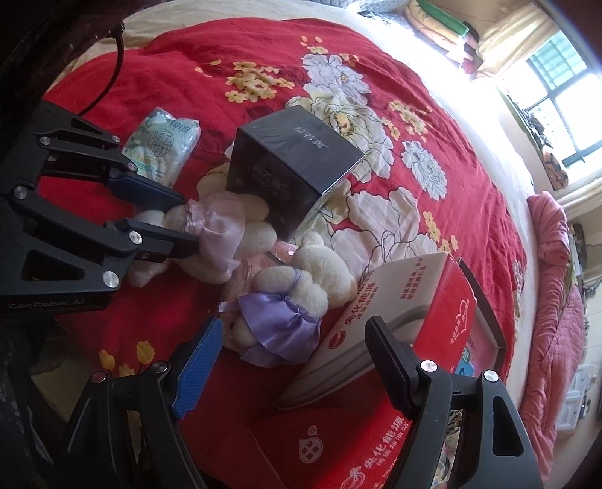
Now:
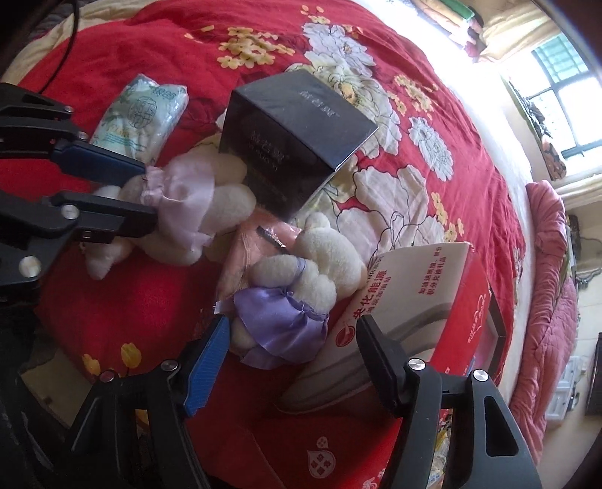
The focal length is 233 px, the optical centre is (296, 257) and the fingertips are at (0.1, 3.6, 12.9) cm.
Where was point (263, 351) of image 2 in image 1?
[263, 349]
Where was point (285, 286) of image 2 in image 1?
[283, 292]
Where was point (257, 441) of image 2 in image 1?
[256, 437]
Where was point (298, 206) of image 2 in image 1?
[294, 227]
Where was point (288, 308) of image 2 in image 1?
[286, 310]
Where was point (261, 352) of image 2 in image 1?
[261, 349]
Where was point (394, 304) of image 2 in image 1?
[379, 309]
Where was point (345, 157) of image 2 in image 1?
[331, 183]
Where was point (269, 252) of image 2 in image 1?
[269, 264]
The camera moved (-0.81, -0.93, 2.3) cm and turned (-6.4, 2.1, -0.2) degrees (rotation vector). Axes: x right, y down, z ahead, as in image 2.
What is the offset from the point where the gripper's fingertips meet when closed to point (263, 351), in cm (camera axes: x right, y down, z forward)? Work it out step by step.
In image 1: (263, 349)
Lens distortion: small
Corrected for the turn = (263, 349) rotated by (6.4, -2.1, 0.2) degrees = (255, 320)
Parallax in y = 320 - 351 = -31 px
Pixels from centre = 320 - 257 = 63 px
Depth = (focal length · move down - pixels from centre · move ahead) / parallax = (233 · (-0.93) - 63 · 2.3) / (-31) = (-216.69 - 144.9) / (-31) = -361.59 / (-31) = 11.7 cm
Right of the camera ≈ -1.8 cm
Down from the camera ≈ 5.1 cm
Offset = (right, down, depth) - fingertips = (-1.8, 5.1, 11.7) - (0.1, 3.6, 12.9) = (-1.9, 1.5, -1.2) cm
Is that point where the fingertips would close? maybe
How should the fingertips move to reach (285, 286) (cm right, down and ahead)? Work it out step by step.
In image 1: (283, 292)
Lens distortion: small
Corrected for the turn = (283, 292) rotated by (6.4, -2.1, 0.2) degrees = (275, 266)
Parallax in y = 266 - 286 = -20 px
Pixels from centre = 266 - 257 = 9 px
Depth = (focal length · move down - pixels from centre · move ahead) / parallax = (233 · (-0.93) - 9 · 2.3) / (-20) = (-216.69 - 20.7) / (-20) = -237.39 / (-20) = 11.9 cm
Right of the camera = (x - centre x) · depth / focal length = (285 - 296) · 11.9 / 233 = -0.6 cm
Down from the camera = (y - centre y) · depth / focal length = (286 - 257) · 11.9 / 233 = 1.5 cm
Offset = (right, down, depth) - fingertips = (-0.6, 1.5, 11.9) - (0.1, 3.6, 12.9) = (-0.7, -2.1, -1.0) cm
Is that point where the fingertips would close? no
